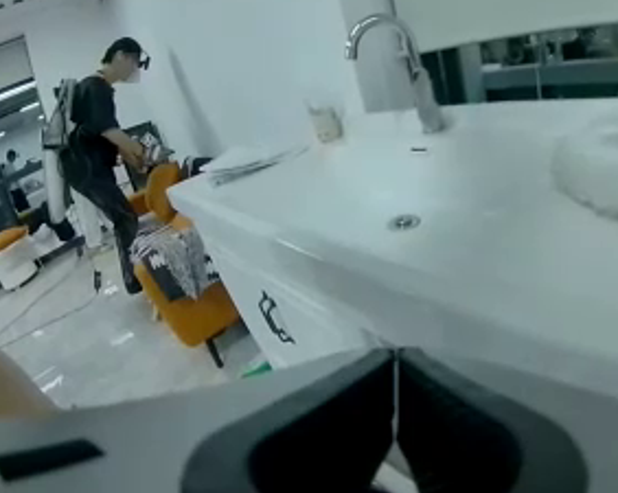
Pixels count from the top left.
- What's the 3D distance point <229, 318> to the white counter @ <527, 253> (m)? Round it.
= 1.17
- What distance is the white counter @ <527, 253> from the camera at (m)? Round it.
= 0.26
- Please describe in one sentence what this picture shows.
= The picture shows a white sink counter with a curved metal tap, seen from above a gripper, while a person in dark clothing and a cap stands near an orange chair in the background.
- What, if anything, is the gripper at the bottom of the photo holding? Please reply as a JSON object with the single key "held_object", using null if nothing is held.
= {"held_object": null}
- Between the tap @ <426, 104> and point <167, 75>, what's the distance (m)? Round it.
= 2.16
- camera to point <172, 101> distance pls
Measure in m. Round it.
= 2.26
